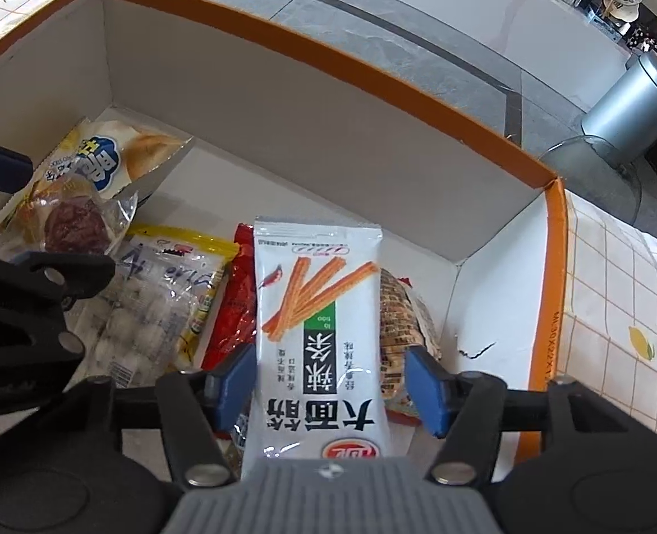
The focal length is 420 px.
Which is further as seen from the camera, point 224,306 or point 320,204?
point 320,204

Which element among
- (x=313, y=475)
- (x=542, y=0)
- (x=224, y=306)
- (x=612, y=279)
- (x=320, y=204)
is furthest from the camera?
(x=542, y=0)

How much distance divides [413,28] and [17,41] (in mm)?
1301

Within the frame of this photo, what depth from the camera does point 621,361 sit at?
29.9 centimetres

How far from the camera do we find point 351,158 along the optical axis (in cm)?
23.5

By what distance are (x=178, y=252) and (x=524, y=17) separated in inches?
56.79

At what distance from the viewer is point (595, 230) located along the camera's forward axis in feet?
1.182

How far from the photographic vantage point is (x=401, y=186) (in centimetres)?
24.0

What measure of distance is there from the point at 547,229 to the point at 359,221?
0.128 metres

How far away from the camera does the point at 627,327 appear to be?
32.2 centimetres

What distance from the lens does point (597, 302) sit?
321mm

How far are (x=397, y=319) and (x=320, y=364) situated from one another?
0.047 meters

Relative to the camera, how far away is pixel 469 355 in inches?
8.09

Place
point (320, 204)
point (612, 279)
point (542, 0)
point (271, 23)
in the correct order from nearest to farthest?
1. point (271, 23)
2. point (320, 204)
3. point (612, 279)
4. point (542, 0)

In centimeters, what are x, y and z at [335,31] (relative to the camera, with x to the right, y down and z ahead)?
(1.7, -67.0, 106.3)

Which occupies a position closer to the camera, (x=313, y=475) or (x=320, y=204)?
(x=313, y=475)

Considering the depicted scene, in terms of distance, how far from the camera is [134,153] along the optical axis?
19.3 centimetres

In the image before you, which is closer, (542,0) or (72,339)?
(72,339)

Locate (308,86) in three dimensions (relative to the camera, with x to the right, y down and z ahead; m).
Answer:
(-0.010, -0.093, 0.203)

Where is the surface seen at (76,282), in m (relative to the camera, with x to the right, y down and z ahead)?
(-0.084, 0.006, 0.122)

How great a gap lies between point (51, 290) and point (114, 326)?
0.319 ft

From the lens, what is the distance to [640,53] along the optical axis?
98.8 cm

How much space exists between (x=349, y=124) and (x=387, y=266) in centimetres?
9.8
